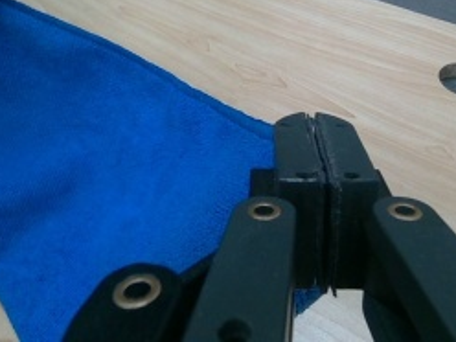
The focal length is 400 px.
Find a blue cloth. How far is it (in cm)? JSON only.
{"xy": [70, 177], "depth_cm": 26.4}
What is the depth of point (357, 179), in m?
0.08
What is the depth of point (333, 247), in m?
0.08
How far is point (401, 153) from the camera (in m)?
0.32
